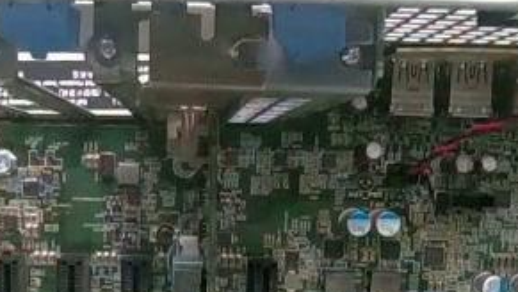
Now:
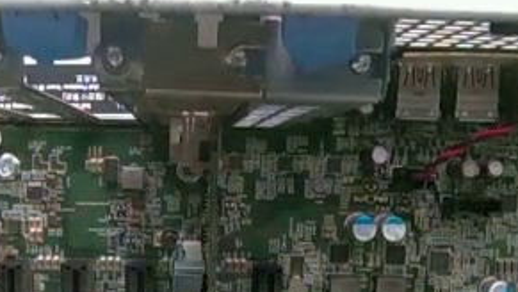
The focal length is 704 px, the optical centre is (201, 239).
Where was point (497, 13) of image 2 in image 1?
[484, 3]
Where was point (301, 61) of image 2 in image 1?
[292, 53]
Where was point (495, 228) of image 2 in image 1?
[489, 224]
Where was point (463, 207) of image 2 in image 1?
[457, 202]
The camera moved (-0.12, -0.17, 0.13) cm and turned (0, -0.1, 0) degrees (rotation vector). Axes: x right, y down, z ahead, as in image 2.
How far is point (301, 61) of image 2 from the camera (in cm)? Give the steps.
Same point in image 1: (292, 53)
Lens distortion: small
With the camera's turn undone = (292, 53) rotated by (0, 0.1, 0) degrees = (293, 53)
Parallax in x = 293 − 301 = -8 px, too small to triangulate
Estimated depth ≈ 10.9 cm
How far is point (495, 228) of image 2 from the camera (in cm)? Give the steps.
Same point in image 1: (489, 224)
Lens distortion: small
With the camera's turn undone = (489, 224) rotated by (0, 0.1, 0) degrees = (490, 224)
Parallax in x = 490 − 495 = -5 px, too small to triangulate
Estimated depth ≈ 23.1 cm
